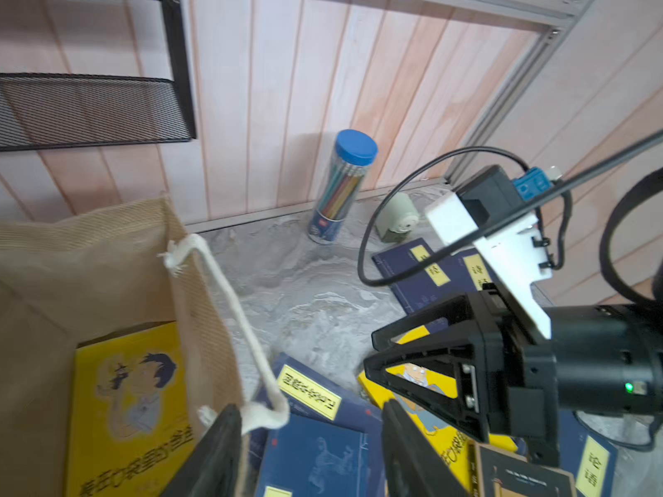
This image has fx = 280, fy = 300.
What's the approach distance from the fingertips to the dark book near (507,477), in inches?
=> about 5.6 in
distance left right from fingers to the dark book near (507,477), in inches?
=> right: 10.3 in
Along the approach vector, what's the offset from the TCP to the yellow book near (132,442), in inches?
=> about 5.1 in
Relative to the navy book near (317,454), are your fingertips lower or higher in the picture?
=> higher
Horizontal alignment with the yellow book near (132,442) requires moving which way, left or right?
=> left
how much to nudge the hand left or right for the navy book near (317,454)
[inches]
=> right: 0.3 in
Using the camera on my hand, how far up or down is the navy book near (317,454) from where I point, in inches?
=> down: 10.7 in
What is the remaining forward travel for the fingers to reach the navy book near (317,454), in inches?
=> about 5.5 in
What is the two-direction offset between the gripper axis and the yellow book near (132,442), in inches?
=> left: 8.0 in and down: 9.2 in
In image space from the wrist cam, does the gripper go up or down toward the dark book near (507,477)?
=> down
